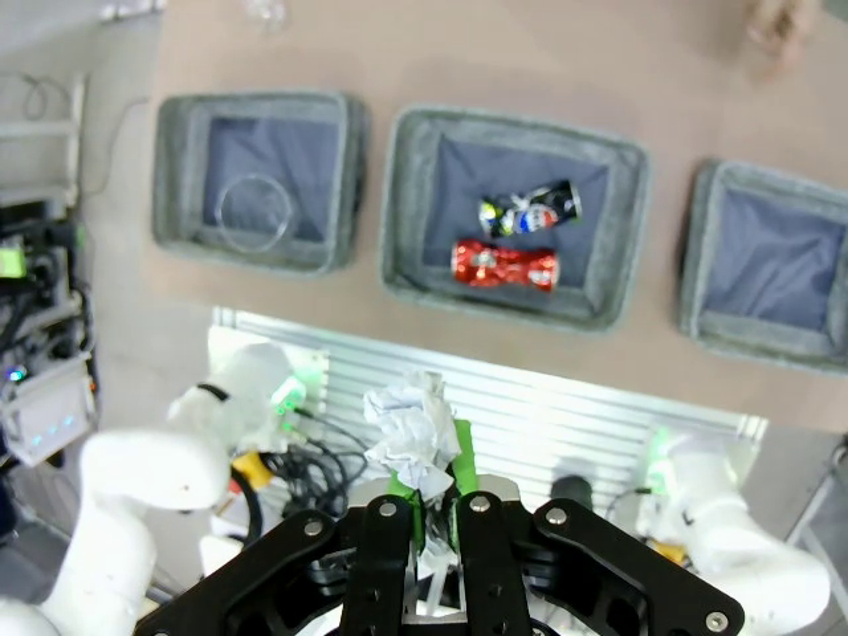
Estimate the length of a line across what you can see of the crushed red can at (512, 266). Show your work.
Physical span ≈ 12.2 cm
Endpoints: (453, 261), (558, 270)
Span in the image = √((558 - 453)² + (270 - 261)²) = 105 px
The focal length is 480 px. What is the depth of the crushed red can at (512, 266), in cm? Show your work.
Distance from the camera = focal length · physical span / span in the image = 480 · 12.2 / 105 = 55.8 cm
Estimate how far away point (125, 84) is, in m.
1.610
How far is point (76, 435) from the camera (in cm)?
210.6
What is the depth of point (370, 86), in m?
0.561
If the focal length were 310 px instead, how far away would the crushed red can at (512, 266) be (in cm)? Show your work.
Distance from the camera = focal length · physical span / span in the image = 310 · 12.2 / 105 = 36.0 cm
